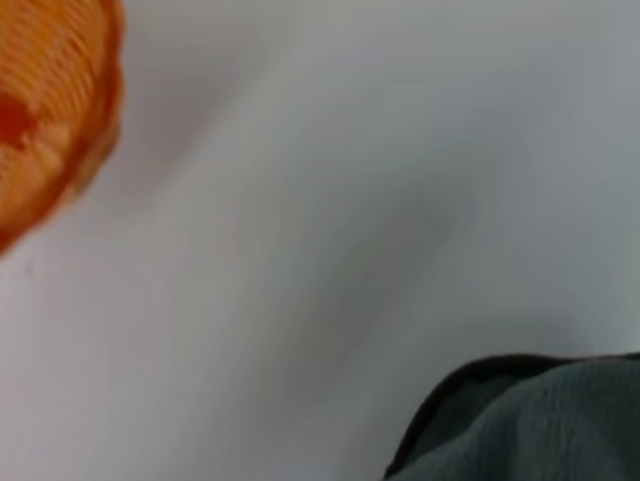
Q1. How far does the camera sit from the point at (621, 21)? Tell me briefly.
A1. I'd estimate 300 mm.

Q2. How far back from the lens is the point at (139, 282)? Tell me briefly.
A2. Roughly 294 mm from the viewpoint.

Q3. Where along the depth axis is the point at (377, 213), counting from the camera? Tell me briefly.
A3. 294 mm, roughly.

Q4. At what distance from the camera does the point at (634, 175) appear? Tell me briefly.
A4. Roughly 292 mm.

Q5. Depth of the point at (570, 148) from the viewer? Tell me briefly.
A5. Around 294 mm.

